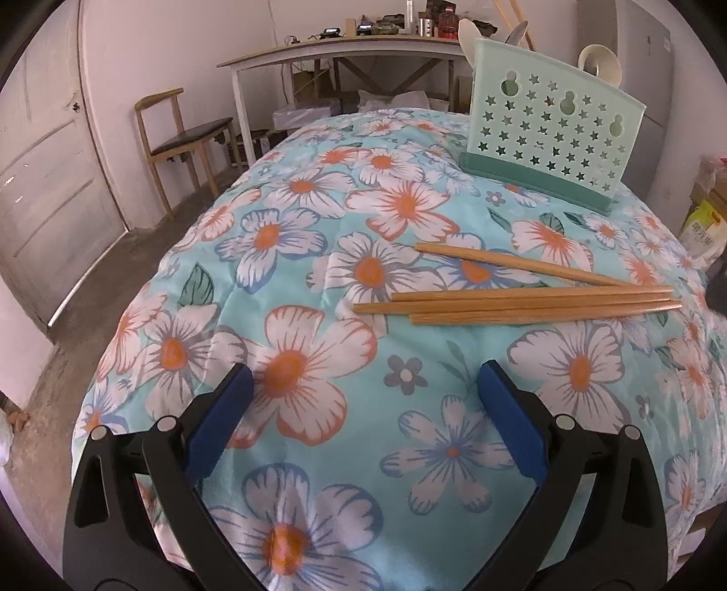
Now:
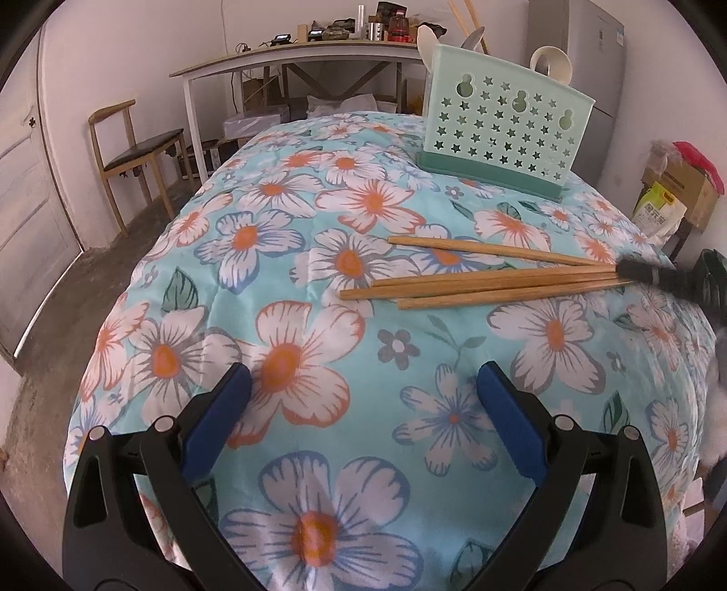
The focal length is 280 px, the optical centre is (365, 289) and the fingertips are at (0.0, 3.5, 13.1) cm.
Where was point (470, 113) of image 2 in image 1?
[516, 113]
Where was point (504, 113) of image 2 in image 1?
[551, 115]
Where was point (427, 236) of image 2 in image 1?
[459, 246]
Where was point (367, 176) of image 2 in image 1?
[402, 177]
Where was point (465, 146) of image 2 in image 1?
[510, 149]
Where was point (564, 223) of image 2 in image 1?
[610, 240]
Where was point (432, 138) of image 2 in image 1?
[476, 139]
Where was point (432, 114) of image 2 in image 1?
[476, 113]
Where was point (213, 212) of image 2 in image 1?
[240, 208]
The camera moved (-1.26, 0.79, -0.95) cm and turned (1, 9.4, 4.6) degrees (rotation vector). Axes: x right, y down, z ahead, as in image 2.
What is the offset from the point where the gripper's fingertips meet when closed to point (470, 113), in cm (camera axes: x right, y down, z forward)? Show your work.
In image 1: (516, 113)
Lens distortion: too large to triangulate
Estimated depth: about 22.2 cm
Right of the camera: about 10.4 cm
Down from the camera: about -17.3 cm
Offset = (right, down, depth) - fingertips = (10.4, -17.3, 22.2) - (0.0, 3.5, 13.1) = (10.4, -20.8, 9.1) cm
Between the fingers? no
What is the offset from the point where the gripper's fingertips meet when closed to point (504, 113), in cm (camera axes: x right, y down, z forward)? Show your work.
In image 1: (551, 115)
Lens distortion: too large to triangulate
Estimated depth: about 21.3 cm
Right of the camera: about 13.8 cm
Down from the camera: about -17.5 cm
Offset = (right, down, depth) - fingertips = (13.8, -17.5, 21.3) - (0.0, 3.5, 13.1) = (13.8, -21.0, 8.2) cm
Between the fingers? no
